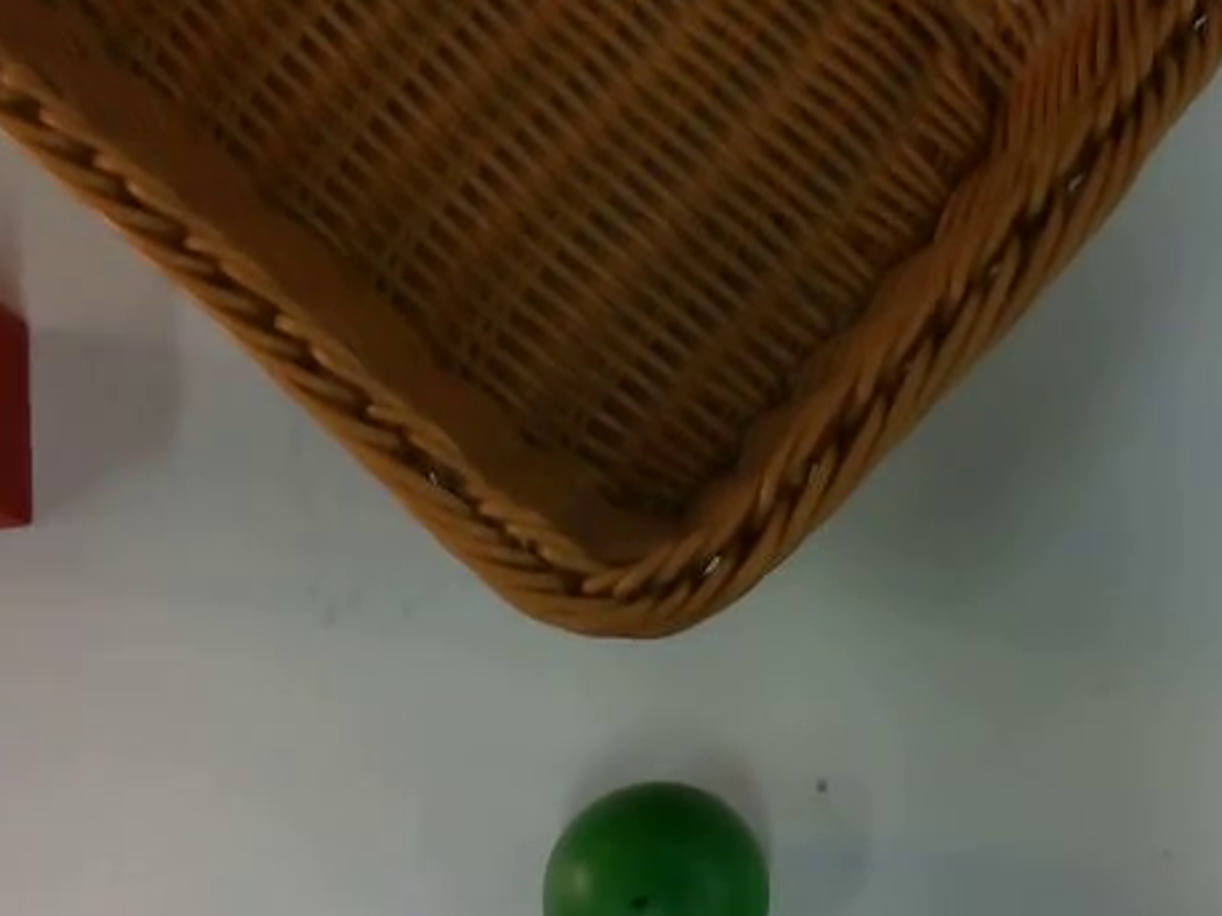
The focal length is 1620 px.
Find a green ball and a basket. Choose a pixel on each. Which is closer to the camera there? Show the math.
Green ball: at (656, 877), depth ≈ 29.9 cm
Basket: at (621, 259), depth ≈ 34.4 cm
Depths: 29.9 < 34.4
Answer: green ball
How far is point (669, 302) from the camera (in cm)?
34.2
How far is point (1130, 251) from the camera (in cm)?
35.5
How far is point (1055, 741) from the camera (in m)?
0.341
